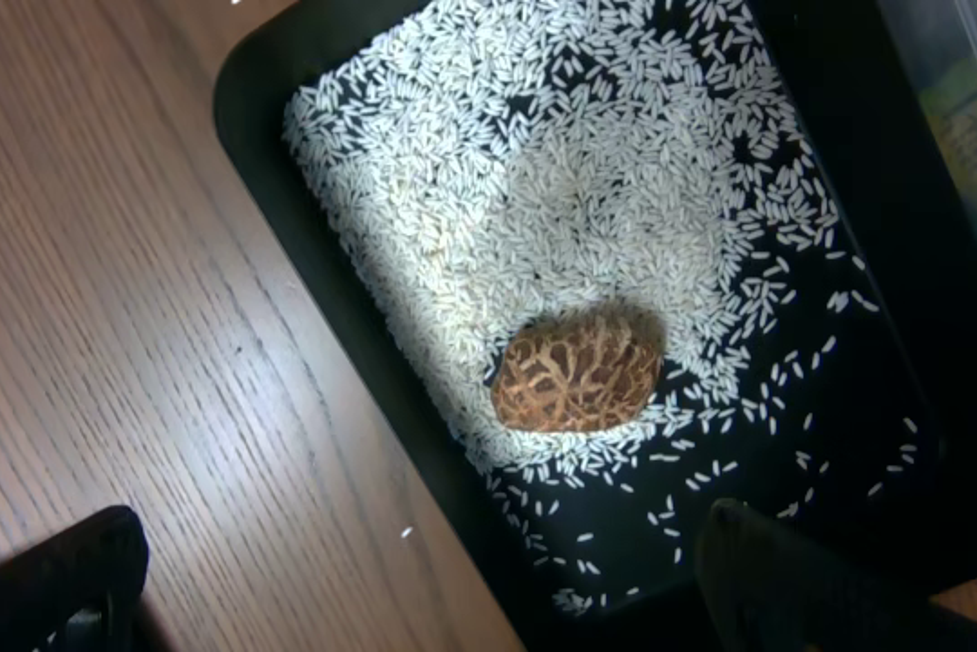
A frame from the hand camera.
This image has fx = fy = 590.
Starting from the current fingertip position, how should the arm move in the gripper frame to reach the black rectangular tray @ [921, 536]?
Answer:
Right by 19.2 centimetres, down by 9.8 centimetres, forward by 9.5 centimetres.
